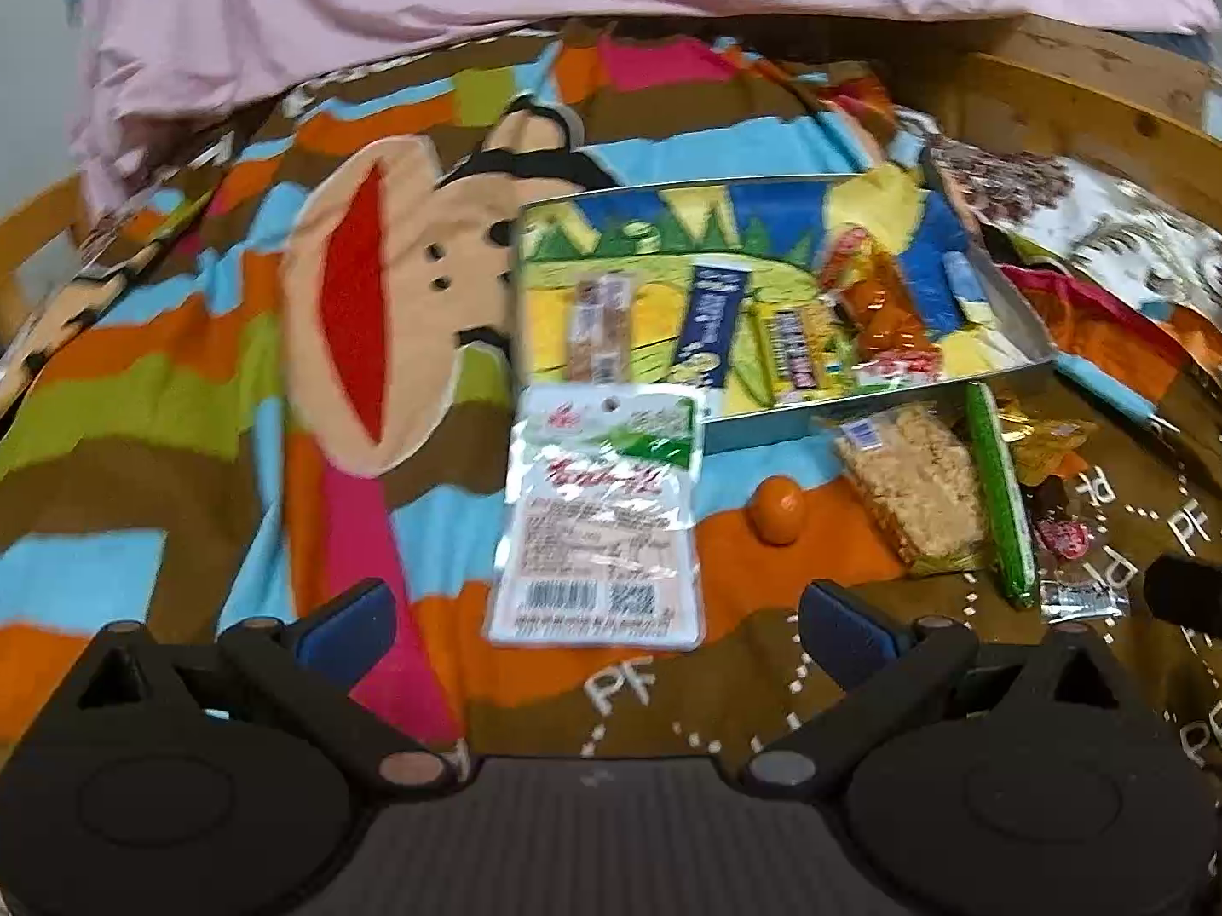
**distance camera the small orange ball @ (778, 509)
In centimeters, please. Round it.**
30 cm

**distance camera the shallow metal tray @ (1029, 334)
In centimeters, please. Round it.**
37 cm

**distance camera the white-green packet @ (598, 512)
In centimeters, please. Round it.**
32 cm

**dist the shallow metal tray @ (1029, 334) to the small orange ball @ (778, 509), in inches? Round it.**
10 in

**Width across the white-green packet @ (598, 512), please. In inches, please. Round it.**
4 in

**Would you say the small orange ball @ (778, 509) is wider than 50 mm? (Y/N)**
N

